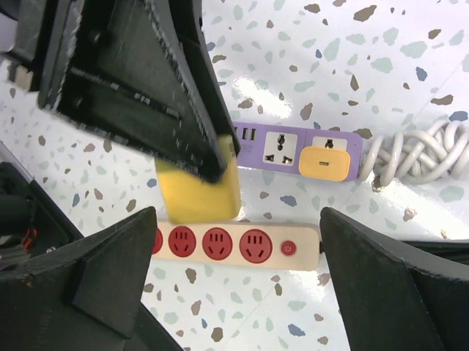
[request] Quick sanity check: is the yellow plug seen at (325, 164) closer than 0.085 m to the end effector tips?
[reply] no
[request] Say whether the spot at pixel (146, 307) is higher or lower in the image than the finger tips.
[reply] lower
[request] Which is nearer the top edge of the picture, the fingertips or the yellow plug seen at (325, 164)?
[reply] the yellow plug seen at (325, 164)
